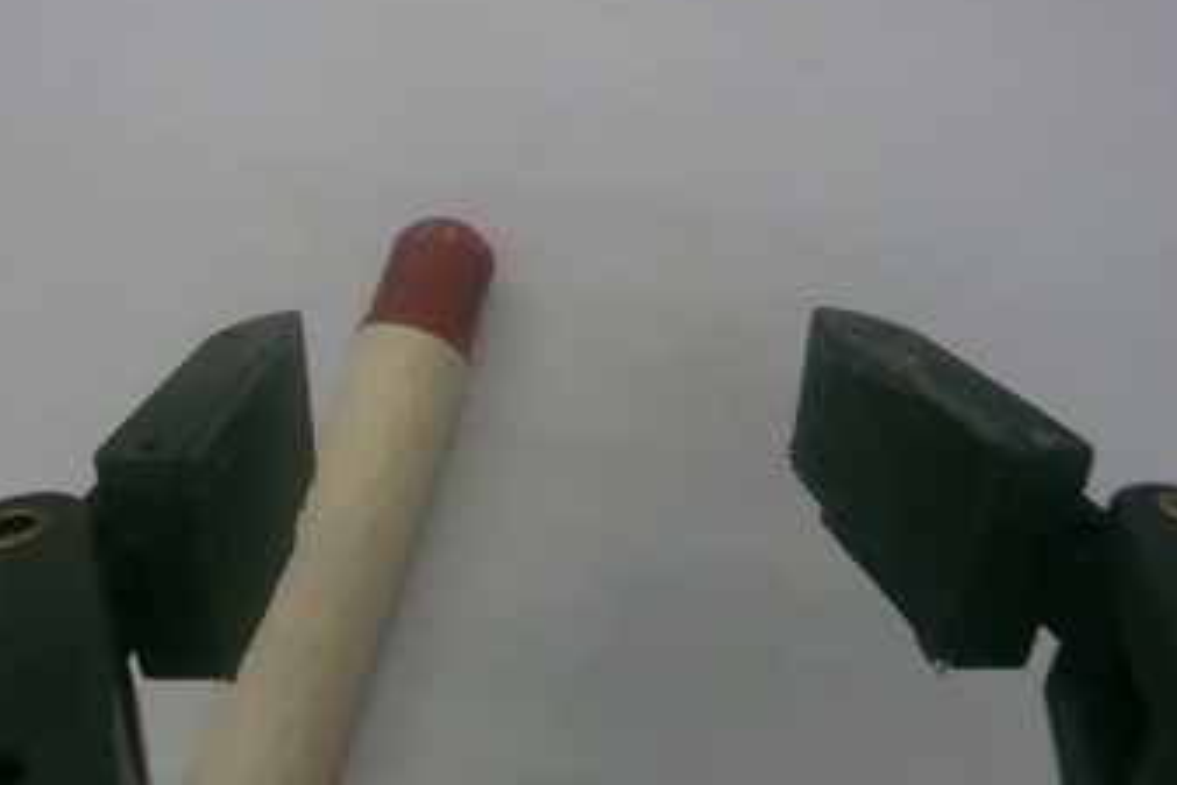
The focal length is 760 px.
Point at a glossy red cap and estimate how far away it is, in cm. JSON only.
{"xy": [438, 270], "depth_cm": 15.0}
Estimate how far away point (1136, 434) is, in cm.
14.7
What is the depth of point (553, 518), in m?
0.144
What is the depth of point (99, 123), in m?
0.209
